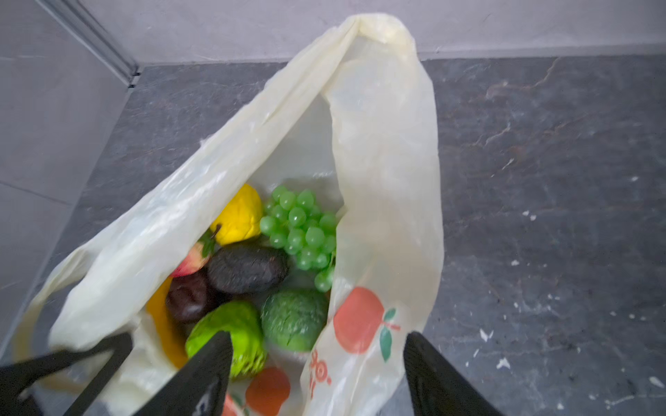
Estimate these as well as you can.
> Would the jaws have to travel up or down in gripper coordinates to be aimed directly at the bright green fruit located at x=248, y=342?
down
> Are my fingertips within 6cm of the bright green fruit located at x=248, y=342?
no
